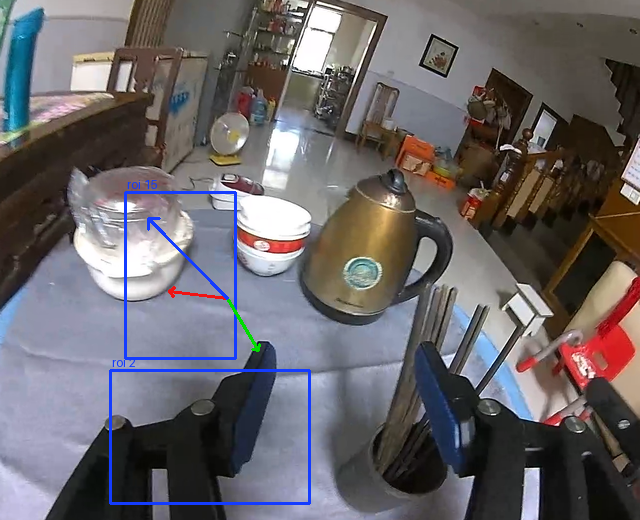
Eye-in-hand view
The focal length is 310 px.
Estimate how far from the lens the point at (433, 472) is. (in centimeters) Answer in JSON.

{"estimate_cm": 22.2}

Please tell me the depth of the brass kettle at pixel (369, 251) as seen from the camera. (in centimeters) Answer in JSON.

{"estimate_cm": 41.7}

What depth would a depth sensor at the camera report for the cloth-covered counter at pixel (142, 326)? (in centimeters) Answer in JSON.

{"estimate_cm": 36.1}

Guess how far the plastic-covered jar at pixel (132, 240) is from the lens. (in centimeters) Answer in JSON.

{"estimate_cm": 32.6}

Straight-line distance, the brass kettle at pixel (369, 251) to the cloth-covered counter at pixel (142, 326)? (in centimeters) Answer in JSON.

{"estimate_cm": 32.9}

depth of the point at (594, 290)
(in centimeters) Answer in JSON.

{"estimate_cm": 126.9}

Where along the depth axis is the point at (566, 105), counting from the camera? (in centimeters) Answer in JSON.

{"estimate_cm": 371.5}

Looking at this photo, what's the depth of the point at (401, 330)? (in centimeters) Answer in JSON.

{"estimate_cm": 50.2}

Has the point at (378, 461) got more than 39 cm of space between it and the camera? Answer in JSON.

{"estimate": false}

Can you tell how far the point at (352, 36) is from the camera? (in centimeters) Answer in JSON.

{"estimate_cm": 368.3}

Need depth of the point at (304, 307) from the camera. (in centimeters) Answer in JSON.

{"estimate_cm": 48.4}

